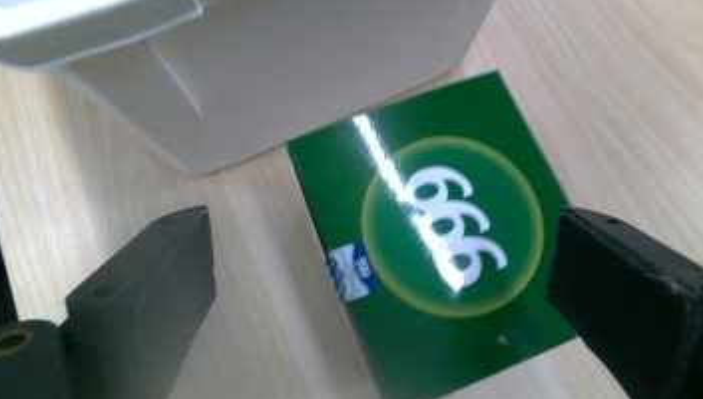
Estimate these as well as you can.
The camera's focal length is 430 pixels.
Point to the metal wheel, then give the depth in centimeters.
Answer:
I can't answer that: there isn't a metal wheel in the photo.
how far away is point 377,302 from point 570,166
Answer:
approx. 14.2 centimetres
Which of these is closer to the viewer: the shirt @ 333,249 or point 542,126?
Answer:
No shirt in view, so I can't say.
